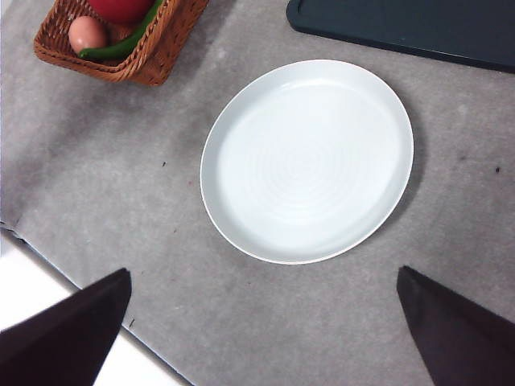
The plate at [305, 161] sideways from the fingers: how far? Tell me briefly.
Roughly 3.6 cm right.

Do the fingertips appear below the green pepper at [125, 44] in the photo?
Yep.

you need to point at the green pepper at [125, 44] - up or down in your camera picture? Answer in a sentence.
Go up to aim at the green pepper at [125, 44].

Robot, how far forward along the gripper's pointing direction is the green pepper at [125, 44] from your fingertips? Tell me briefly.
Approximately 33.7 cm.

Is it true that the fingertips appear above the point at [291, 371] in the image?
Yep.

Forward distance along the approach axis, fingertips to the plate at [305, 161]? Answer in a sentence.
The plate at [305, 161] is 20.5 cm ahead.

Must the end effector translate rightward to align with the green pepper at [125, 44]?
Nope.

